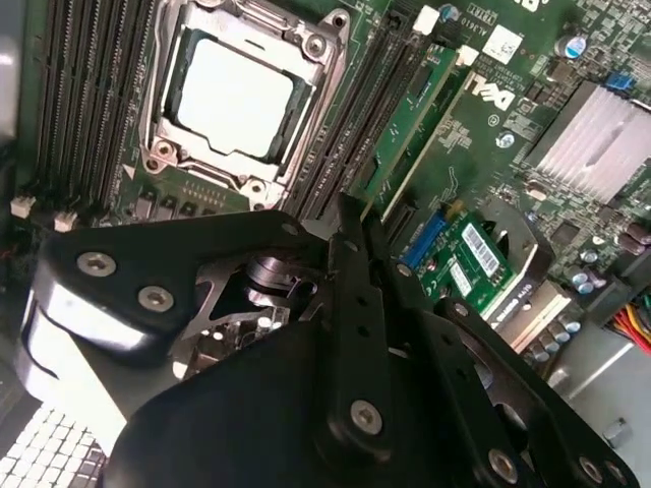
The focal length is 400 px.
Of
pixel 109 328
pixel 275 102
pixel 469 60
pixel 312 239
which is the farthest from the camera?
pixel 275 102

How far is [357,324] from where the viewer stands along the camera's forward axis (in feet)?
0.284

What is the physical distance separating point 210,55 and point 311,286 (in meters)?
0.112

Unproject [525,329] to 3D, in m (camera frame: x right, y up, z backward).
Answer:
(0.115, -0.051, -0.230)

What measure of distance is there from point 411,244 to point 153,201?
0.447 ft

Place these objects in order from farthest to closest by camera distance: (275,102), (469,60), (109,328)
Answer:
1. (275,102)
2. (469,60)
3. (109,328)

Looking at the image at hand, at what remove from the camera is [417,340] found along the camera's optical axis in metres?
0.097

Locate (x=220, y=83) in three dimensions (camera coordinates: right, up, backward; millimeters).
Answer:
(-44, 67, -172)

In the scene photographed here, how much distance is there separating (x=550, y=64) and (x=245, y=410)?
186 mm

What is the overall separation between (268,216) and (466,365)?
66mm

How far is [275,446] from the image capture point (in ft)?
0.204

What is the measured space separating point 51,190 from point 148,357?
0.172 metres

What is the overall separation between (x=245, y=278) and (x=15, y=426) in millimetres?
159

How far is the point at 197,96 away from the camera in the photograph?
0.174 meters

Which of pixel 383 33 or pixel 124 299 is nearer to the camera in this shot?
pixel 124 299

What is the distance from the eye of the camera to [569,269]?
0.737 ft

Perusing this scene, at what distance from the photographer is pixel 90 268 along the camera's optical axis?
7.3cm

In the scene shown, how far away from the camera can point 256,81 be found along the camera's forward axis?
171mm

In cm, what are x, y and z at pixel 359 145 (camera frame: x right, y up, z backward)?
(1.7, 4.5, -19.0)

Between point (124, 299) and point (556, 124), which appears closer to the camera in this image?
point (124, 299)

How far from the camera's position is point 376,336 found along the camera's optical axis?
0.085 meters

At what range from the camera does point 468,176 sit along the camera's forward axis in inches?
7.85

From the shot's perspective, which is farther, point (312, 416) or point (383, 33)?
point (383, 33)
